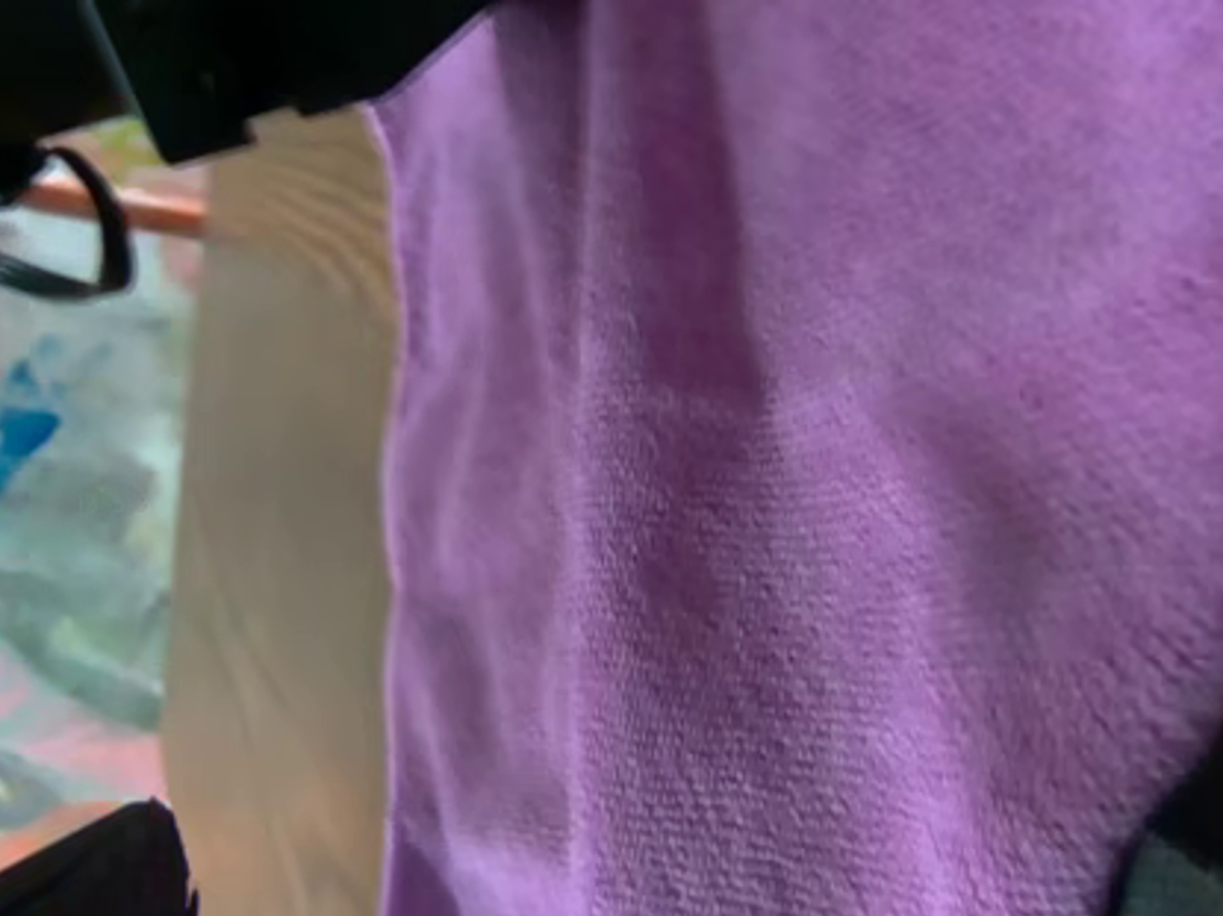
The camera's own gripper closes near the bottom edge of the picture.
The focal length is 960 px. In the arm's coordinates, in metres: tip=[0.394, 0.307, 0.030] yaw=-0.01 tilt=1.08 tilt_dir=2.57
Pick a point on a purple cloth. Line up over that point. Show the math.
Purple cloth: at (915, 290)
Going straight down, the gripper lands at: (889, 829)
Error right in the picture ~ -0.001 m
Error up in the picture ~ 0.067 m
Picture right, in the arm's axes = (cos(yaw), sin(yaw)) = (cos(-0.01), sin(-0.01)) = (1.000, -0.010)
Picture up, in the arm's axes = (-sin(yaw), cos(yaw)) = (0.010, 1.000)
Move = error right * picture right + error up * picture up = -0.001 * (1.000, -0.010) + 0.067 * (0.010, 1.000) = (0.000, 0.067) m
Target = tip + move = (0.394, 0.307) + (0.000, 0.067) = (0.394, 0.374) m
Distance to move = sqrt(0.000**2 + 0.067**2) = 0.067 m
Already lined up (within 0.02 m)? 0.067 >= 0.02, so no
